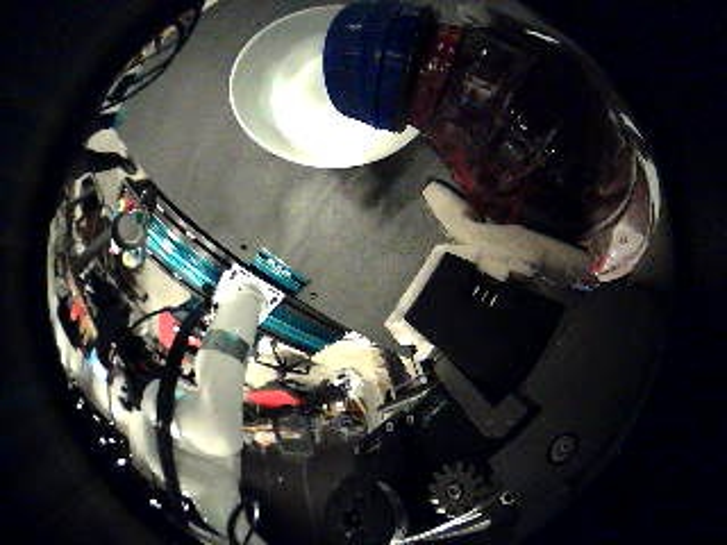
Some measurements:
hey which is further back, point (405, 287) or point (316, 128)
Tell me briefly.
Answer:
It's point (405, 287).
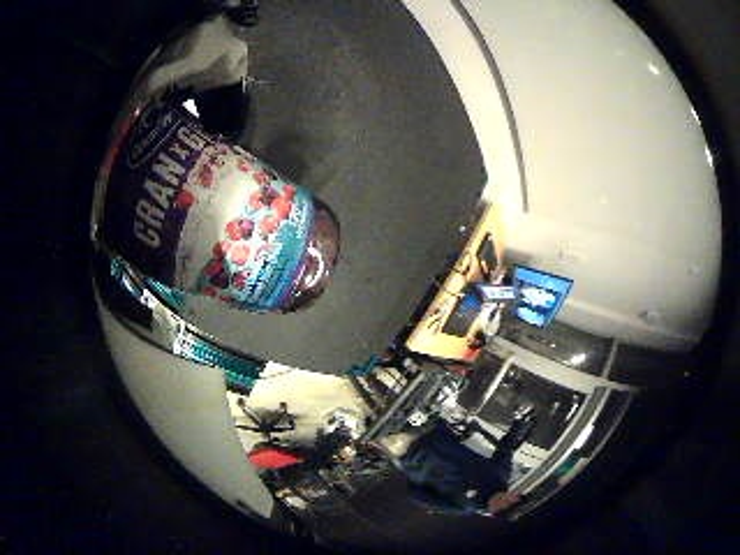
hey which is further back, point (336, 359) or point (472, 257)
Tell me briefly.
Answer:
It's point (472, 257).
